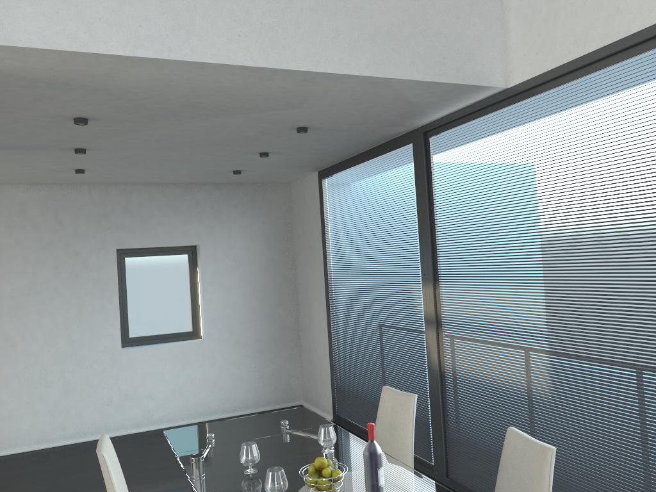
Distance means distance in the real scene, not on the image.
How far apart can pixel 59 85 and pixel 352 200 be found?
3.07 m

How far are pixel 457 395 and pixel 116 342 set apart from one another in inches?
150

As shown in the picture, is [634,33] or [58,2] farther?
[634,33]

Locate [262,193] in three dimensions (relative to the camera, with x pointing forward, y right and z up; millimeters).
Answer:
(6863, -793, 638)

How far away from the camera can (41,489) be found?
15.2 ft

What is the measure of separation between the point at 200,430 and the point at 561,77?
2924 mm

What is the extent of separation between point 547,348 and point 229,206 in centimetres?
433

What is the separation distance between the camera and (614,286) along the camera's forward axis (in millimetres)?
2864

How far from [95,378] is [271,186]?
9.58 ft

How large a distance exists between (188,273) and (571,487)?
474 centimetres

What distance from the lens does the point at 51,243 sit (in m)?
5.91

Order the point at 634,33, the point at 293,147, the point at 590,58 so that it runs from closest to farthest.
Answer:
1. the point at 634,33
2. the point at 590,58
3. the point at 293,147

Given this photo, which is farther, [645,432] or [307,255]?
[307,255]

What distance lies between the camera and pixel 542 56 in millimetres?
3189

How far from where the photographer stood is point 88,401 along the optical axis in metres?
5.98

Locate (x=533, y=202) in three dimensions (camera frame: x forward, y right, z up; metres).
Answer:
(3.34, 1.21, 0.25)

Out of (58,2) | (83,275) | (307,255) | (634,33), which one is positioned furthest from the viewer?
(307,255)

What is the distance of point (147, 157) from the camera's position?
4.87 m

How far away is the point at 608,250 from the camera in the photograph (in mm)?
2882

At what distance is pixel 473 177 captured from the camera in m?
3.78

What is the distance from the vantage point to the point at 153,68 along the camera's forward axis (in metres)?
2.74

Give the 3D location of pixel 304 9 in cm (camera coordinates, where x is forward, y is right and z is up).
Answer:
(292, -12, 122)

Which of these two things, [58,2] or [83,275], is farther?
[83,275]
